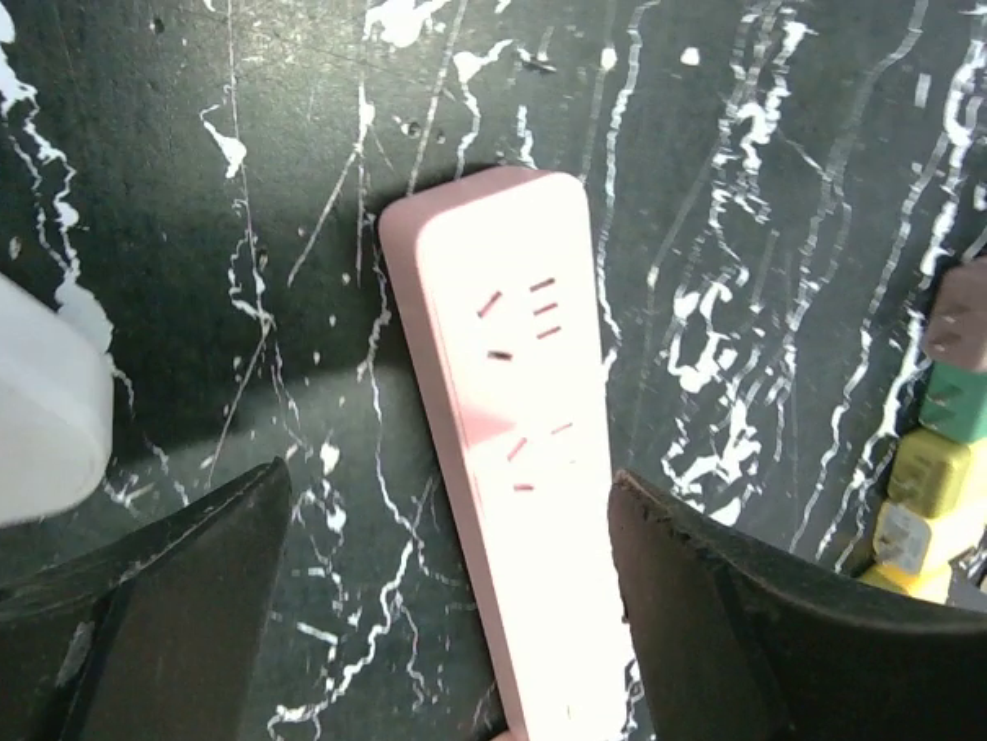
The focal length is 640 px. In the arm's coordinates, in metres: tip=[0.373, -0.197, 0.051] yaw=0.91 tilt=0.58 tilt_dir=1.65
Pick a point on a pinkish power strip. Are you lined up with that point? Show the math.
Pinkish power strip: pixel (488, 252)
Going straight down, the gripper lands at: (389, 405)
Gap right in the image ≈ 0.015 m
Gap up in the image ≈ 0.049 m
Image right, in the arm's axes = (cos(yaw), sin(yaw)) = (cos(0.91), sin(0.91)) = (0.614, 0.790)
Image up, in the arm's axes = (-sin(yaw), cos(yaw)) = (-0.790, 0.614)
Move = gap right × image right + gap up × image up = 0.015 × (0.614, 0.790) + 0.049 × (-0.790, 0.614) = (-0.030, 0.042) m
New position = tip + move = (0.373, -0.197) + (-0.030, 0.042) = (0.343, -0.155) m
Length of the move = √((-0.030)² + 0.042²) = 0.052 m
Lined up (within 0.02 m)? 0.052 ≥ 0.02, so no
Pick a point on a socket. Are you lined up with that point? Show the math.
Socket: pixel (956, 330)
Going straight down, the gripper lands at: (389, 405)
Gap right in the image ≈ 0.241 m
Gap up in the image ≈ -0.012 m, ignoring height (the point only appears above the landing spot because of the viewpoint)
Image right, in the arm's axes = (cos(yaw), sin(yaw)) = (cos(0.91), sin(0.91)) = (0.614, 0.790)
Image up, in the arm's axes = (-sin(yaw), cos(yaw)) = (-0.790, 0.614)
Move = gap right × image right + gap up × image up = 0.241 × (0.614, 0.790) + (-0.012) × (-0.790, 0.614) = (0.157, 0.183) m
New position = tip + move = (0.373, -0.197) + (0.157, 0.183) = (0.530, -0.014) m
Length of the move = √(0.157² + 0.183²) = 0.241 m
Lined up (within 0.02 m)? 0.241 ≥ 0.02, so no
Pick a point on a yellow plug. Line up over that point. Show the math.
Yellow plug: pixel (912, 542)
Going straight down, the gripper lands at: (389, 405)
Gap right in the image ≈ 0.265 m
Gap up in the image ≈ -0.129 m
Image right, in the arm's axes = (cos(yaw), sin(yaw)) = (cos(0.91), sin(0.91)) = (0.614, 0.790)
Image up, in the arm's axes = (-sin(yaw), cos(yaw)) = (-0.790, 0.614)
Move = gap right × image right + gap up × image up = 0.265 × (0.614, 0.790) + (-0.129) × (-0.790, 0.614) = (0.265, 0.130) m
New position = tip + move = (0.373, -0.197) + (0.265, 0.130) = (0.638, -0.067) m
Length of the move = √(0.265² + 0.130²) = 0.295 m
Lined up before moving (within 0.02 m)? 0.295 ≥ 0.02, so no
